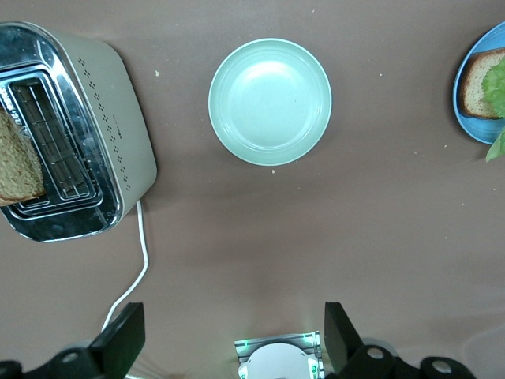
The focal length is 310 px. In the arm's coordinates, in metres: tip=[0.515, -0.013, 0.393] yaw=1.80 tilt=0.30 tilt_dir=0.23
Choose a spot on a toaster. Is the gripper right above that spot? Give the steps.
Toaster: at (67, 94)
Spot straight below the gripper: (248, 142)
Gap right in the picture ≈ -0.191 m
Gap up in the picture ≈ 0.097 m
Picture right, in the arm's axes = (cos(yaw), sin(yaw)) = (cos(1.80), sin(1.80)) = (-0.227, 0.974)
Picture up, in the arm's axes = (-sin(yaw), cos(yaw)) = (-0.974, -0.227)
Move = gap right * picture right + gap up * picture up = -0.191 * (-0.227, 0.974) + 0.097 * (-0.974, -0.227) = (-0.051, -0.208) m
Target = tip + move = (0.515, -0.013) + (-0.051, -0.208) = (0.464, -0.221) m
Length of the move = sqrt((-0.051)^2 + (-0.208)^2) = 0.214 m
Lined up (within 0.02 m)? 0.214 >= 0.02, so no
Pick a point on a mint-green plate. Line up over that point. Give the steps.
Mint-green plate: at (271, 92)
Spot straight below the gripper: (248, 142)
Gap right in the picture ≈ 0.039 m
Gap up in the picture ≈ 0.081 m
Picture right, in the arm's axes = (cos(yaw), sin(yaw)) = (cos(1.80), sin(1.80)) = (-0.227, 0.974)
Picture up, in the arm's axes = (-sin(yaw), cos(yaw)) = (-0.974, -0.227)
Move = gap right * picture right + gap up * picture up = 0.039 * (-0.227, 0.974) + 0.081 * (-0.974, -0.227) = (-0.088, 0.020) m
Target = tip + move = (0.515, -0.013) + (-0.088, 0.020) = (0.427, 0.007) m
Length of the move = sqrt((-0.088)^2 + 0.020^2) = 0.090 m
Lined up before moving (within 0.02 m)? 0.090 >= 0.02, so no
